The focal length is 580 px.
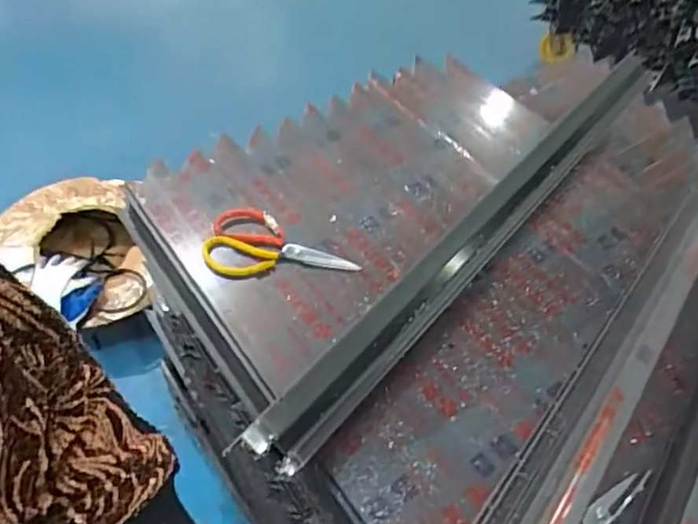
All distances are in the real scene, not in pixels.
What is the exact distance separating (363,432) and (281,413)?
98mm

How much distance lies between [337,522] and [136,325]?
2.504 ft

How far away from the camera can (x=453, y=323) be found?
0.750m

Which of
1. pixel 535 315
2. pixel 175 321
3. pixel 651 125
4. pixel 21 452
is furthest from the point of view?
pixel 651 125

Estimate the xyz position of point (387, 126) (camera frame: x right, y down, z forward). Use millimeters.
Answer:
(69, -241, 1031)

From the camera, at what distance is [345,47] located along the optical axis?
93.4cm

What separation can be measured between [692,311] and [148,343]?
101.2 cm

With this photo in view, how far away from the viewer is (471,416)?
2.235 feet

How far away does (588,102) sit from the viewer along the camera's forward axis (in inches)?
42.03

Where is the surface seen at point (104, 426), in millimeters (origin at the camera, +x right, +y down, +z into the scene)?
(-122, 82, 290)

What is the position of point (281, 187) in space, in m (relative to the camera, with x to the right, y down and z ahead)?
(-0.105, -0.117, 0.910)

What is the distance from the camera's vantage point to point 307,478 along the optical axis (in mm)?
656

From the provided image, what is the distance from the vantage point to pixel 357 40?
934mm

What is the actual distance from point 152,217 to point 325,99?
0.451m

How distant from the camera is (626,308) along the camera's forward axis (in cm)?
70.2

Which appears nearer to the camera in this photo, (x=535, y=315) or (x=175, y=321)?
(x=535, y=315)

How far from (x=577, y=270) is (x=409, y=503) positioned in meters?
0.434

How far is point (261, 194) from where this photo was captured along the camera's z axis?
89.2 cm

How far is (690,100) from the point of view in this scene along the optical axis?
1.686m

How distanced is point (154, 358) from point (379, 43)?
2.588 feet

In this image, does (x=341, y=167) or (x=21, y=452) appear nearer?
(x=21, y=452)

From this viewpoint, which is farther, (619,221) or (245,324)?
(619,221)

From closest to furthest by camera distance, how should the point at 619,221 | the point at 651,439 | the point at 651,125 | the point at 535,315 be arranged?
the point at 651,439 → the point at 535,315 → the point at 619,221 → the point at 651,125
